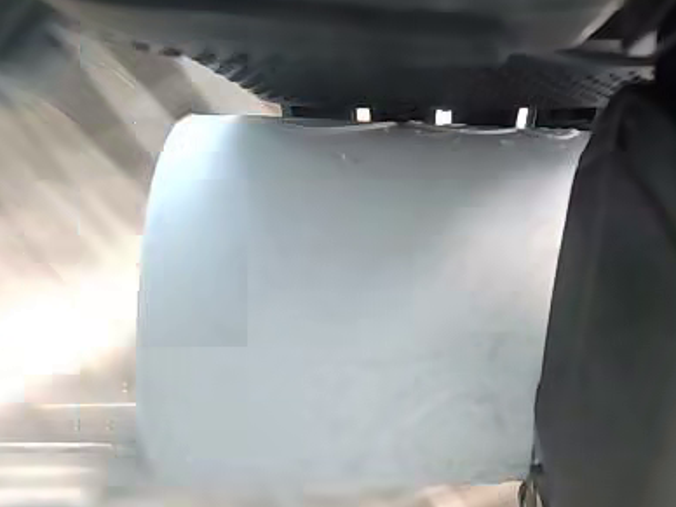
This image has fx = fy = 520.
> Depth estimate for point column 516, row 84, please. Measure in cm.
6.7 centimeters.
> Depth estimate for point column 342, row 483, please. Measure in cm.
8.0 centimeters.
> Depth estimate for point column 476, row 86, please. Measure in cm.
6.8 centimeters.
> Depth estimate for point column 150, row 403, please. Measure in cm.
8.3 centimeters.
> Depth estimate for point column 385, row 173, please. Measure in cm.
8.1 centimeters.
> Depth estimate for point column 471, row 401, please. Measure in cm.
7.4 centimeters.
